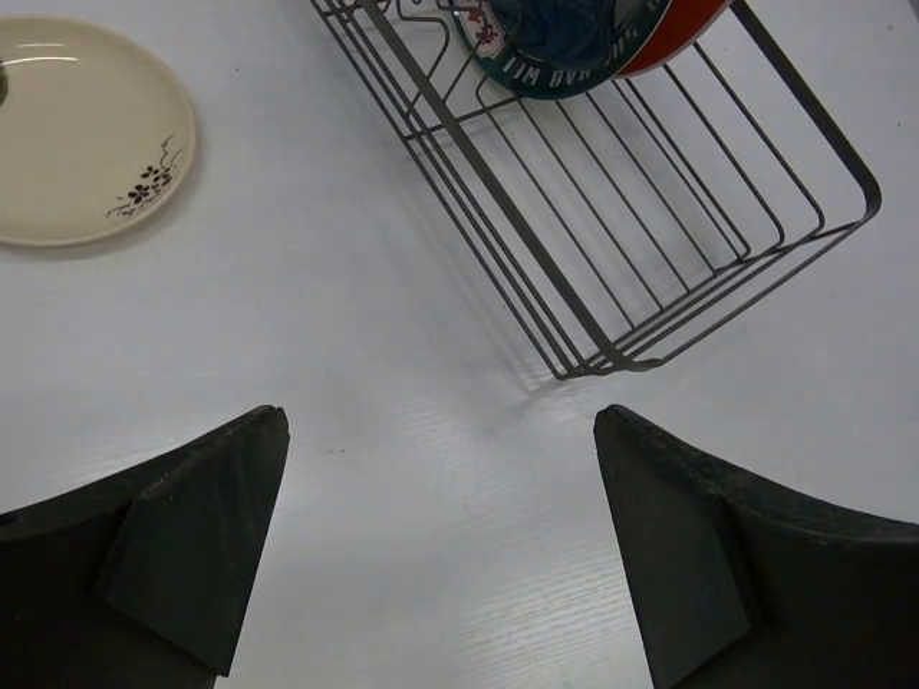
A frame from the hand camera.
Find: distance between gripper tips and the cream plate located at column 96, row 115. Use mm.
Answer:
327 mm
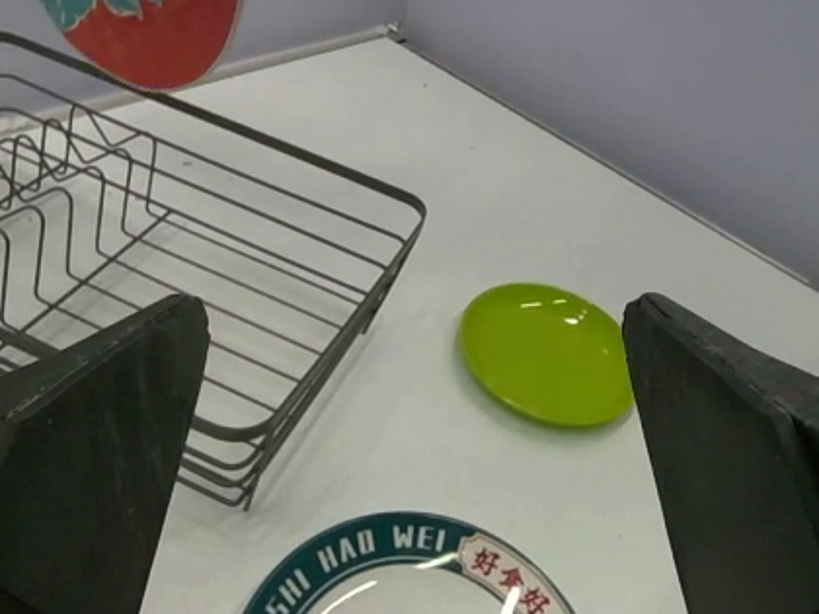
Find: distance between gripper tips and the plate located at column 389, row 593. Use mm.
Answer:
356 mm
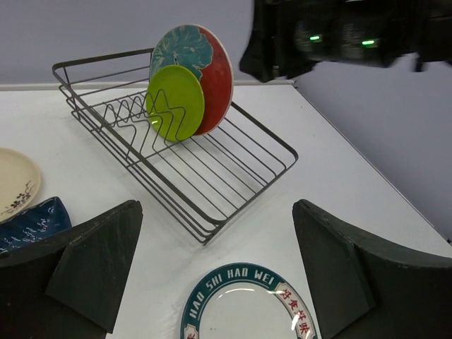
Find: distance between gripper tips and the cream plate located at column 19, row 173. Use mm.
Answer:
428 mm
